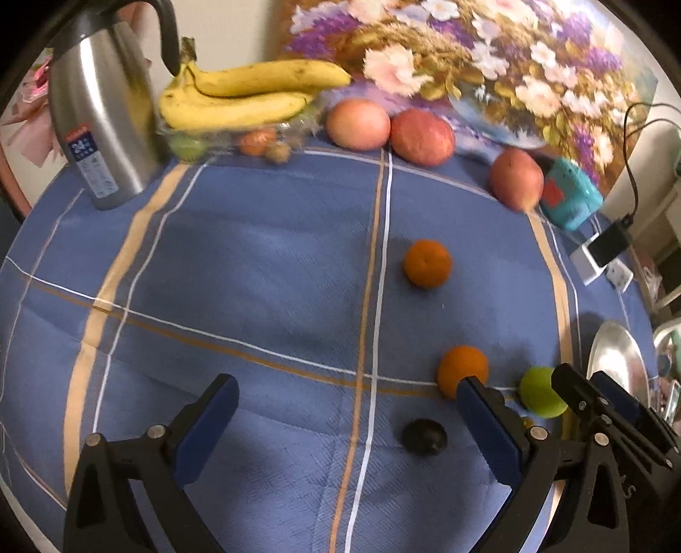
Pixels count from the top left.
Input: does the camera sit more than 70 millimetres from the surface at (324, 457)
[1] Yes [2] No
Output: 1
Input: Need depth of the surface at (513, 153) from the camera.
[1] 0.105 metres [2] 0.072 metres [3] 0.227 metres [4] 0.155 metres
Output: 3
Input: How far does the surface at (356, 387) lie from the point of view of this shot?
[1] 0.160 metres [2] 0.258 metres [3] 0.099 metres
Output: 1
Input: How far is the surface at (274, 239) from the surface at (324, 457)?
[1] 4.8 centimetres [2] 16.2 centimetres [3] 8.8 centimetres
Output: 2
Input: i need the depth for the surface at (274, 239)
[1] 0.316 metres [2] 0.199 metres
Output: 2
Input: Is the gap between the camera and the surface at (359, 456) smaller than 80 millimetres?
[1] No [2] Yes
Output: 1
